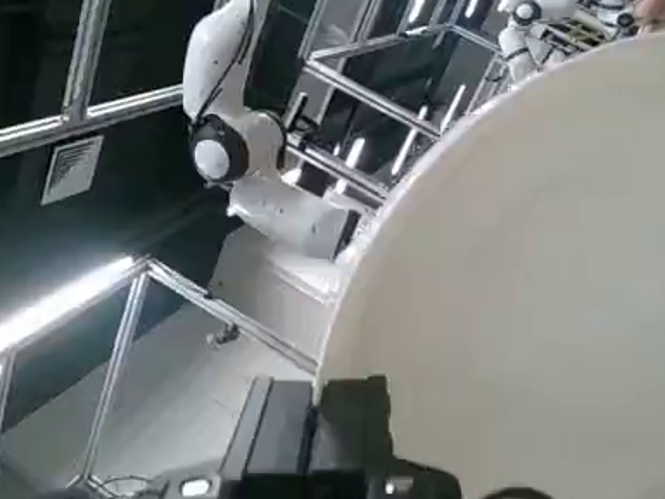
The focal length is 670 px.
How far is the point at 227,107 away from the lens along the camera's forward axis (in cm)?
115.2

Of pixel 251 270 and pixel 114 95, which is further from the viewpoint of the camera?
pixel 251 270

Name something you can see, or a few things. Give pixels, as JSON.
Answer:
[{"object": "white plate", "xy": [634, 303]}]

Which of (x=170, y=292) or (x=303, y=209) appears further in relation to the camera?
(x=170, y=292)

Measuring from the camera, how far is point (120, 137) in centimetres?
463.2

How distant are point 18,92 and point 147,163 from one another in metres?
1.63

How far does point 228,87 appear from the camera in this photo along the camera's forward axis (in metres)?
1.14

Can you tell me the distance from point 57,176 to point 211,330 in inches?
92.85

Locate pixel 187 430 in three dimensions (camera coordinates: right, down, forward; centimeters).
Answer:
(-113.8, 142.4, 543.0)

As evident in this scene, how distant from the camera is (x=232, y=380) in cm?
585.5

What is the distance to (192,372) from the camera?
19.173 ft

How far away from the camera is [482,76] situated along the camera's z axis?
6804mm

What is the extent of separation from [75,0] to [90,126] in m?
2.32

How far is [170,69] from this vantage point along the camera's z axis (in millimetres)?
4438

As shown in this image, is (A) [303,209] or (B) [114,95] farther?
(B) [114,95]

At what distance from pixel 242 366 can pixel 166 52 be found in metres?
2.86

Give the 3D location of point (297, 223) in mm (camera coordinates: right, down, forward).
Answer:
(-60, -47, 1184)

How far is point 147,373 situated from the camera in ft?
18.76
